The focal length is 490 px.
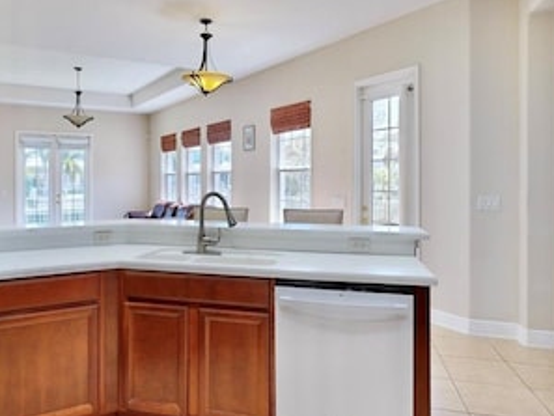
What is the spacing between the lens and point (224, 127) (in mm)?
7075

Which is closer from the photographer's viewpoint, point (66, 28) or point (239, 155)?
point (66, 28)

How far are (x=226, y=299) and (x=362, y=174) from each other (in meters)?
2.96

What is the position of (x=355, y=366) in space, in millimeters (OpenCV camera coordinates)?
(305, 647, 2109)

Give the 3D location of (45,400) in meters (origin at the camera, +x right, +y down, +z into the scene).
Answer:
(-1.08, 0.89, 2.20)

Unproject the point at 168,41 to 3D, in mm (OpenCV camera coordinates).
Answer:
(-1153, -1743, 4965)

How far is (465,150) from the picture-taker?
13.4 feet

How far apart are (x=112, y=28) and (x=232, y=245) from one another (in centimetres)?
286

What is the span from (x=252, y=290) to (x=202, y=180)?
18.6 feet

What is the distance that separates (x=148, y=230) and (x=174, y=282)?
0.71 m

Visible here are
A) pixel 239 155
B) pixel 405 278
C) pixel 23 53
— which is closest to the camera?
pixel 405 278

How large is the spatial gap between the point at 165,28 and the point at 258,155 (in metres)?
2.28

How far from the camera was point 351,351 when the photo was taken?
211cm

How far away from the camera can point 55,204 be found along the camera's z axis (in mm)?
8300

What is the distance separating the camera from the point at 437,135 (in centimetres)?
429

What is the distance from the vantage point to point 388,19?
4.53m

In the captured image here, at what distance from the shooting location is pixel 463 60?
405 centimetres

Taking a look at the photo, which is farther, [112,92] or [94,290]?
[112,92]

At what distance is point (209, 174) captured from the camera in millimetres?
7536

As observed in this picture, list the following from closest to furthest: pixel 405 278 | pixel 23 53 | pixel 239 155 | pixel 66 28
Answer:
pixel 405 278 → pixel 66 28 → pixel 23 53 → pixel 239 155

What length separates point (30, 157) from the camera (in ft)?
26.2

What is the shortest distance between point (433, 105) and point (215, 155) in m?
3.90

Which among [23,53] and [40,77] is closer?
[23,53]
